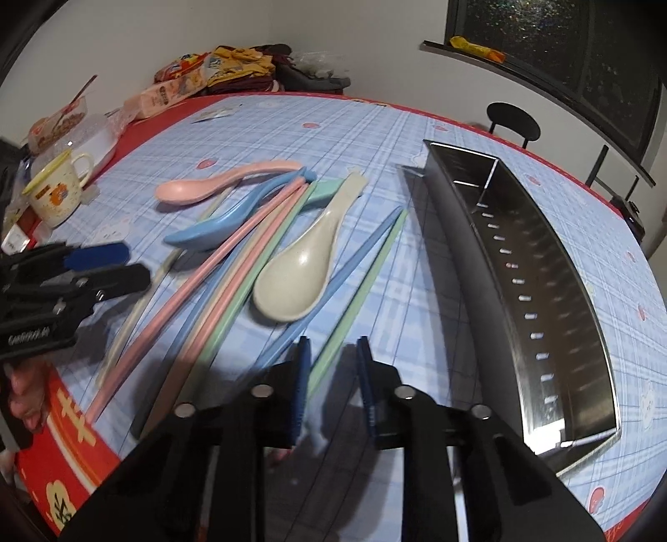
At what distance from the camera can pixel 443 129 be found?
367 mm

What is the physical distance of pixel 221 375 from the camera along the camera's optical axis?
12.2cm

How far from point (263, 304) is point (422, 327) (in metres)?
0.092

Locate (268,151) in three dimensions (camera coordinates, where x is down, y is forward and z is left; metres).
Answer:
(-0.148, 0.272, 0.075)

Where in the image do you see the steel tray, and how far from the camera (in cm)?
(542, 267), 15.9 cm

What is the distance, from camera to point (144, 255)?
0.171m

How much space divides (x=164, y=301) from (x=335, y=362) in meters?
0.120

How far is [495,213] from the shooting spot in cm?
21.8

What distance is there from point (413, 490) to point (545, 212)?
35.0cm

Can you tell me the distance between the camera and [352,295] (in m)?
0.156

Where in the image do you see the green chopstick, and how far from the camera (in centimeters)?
(363, 289), 15.9 centimeters

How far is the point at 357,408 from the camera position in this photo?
0.379 ft

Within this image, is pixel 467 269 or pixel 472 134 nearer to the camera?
pixel 467 269

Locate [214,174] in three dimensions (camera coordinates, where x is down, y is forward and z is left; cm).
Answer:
(-11.2, 24.4, 12.9)

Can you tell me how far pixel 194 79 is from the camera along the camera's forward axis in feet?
1.744

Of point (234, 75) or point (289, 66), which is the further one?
point (289, 66)

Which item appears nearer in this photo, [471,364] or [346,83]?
[471,364]

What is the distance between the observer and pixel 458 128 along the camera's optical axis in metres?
0.386

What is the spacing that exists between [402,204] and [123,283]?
0.731ft
